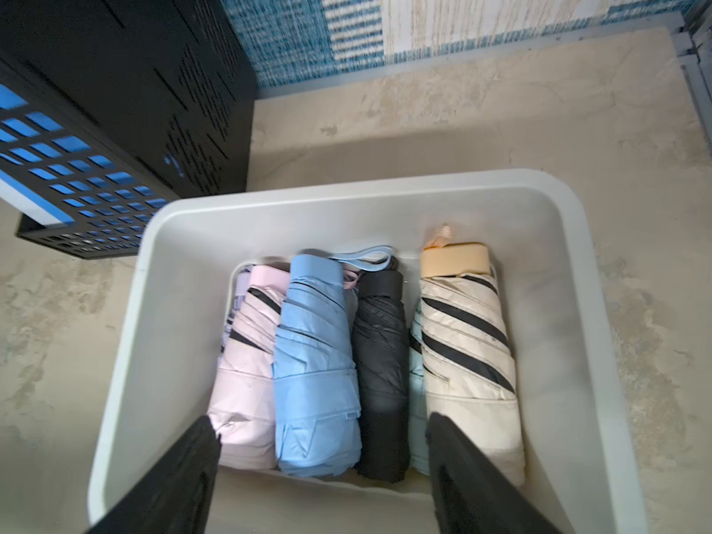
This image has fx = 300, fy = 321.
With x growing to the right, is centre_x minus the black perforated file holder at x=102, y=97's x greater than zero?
Yes.
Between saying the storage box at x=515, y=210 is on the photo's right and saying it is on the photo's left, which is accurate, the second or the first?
The first.
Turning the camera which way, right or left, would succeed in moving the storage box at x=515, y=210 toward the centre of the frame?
Right.
